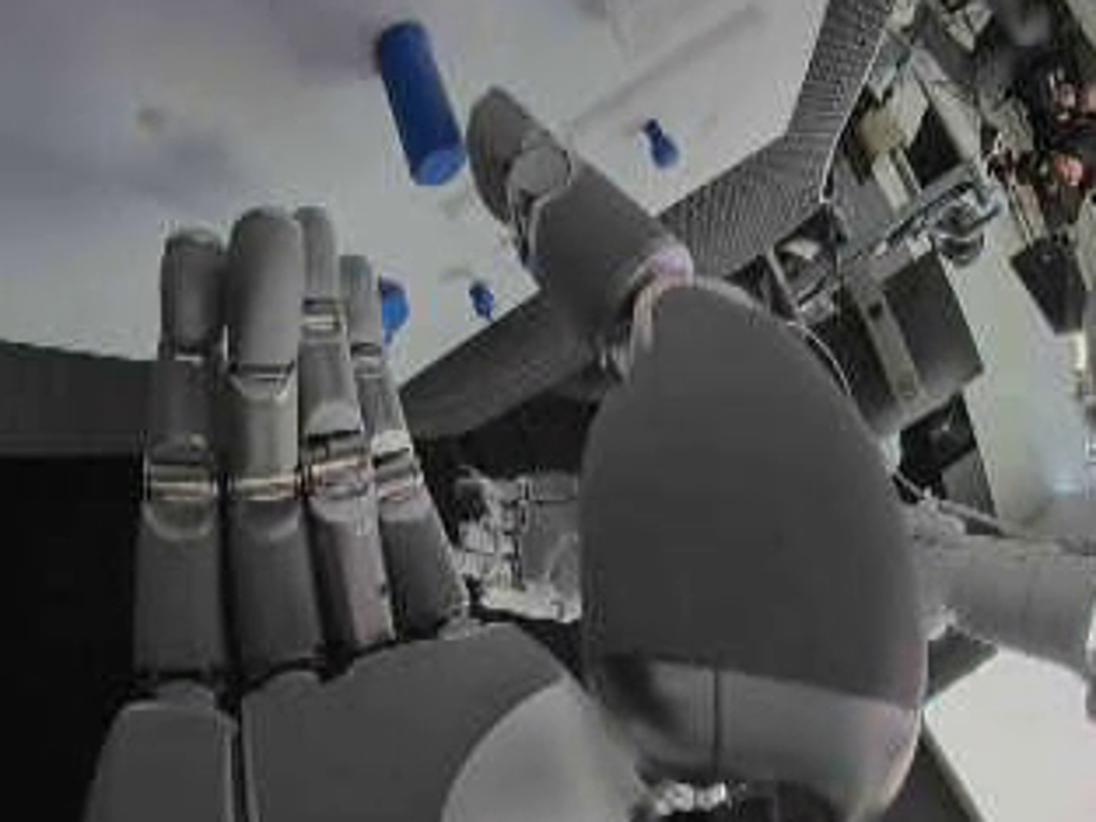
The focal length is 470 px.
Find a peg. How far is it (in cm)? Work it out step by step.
Position in the image: (418, 99)
Edge pixels: (395, 26), (445, 183)
Apparent size = sqrt((445 - 395)**2 + (183 - 26)**2) = 165 px
Actual size ~ 4.1 cm
Depth = focal length * actual size / apparent size = 470 * 4.1 / 165 = 11.7 cm
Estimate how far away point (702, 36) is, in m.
0.178
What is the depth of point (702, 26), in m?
0.173
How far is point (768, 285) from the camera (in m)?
1.135
